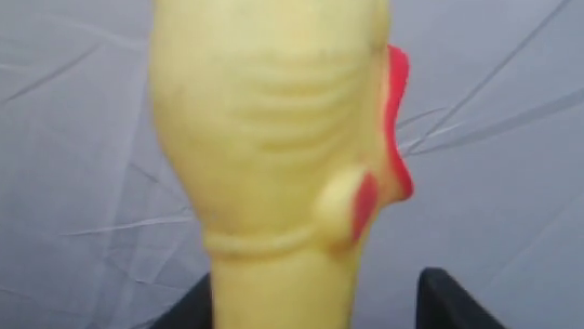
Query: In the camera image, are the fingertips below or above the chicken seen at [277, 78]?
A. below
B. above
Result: A. below
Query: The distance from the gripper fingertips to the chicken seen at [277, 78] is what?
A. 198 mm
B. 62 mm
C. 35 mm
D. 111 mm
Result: B. 62 mm
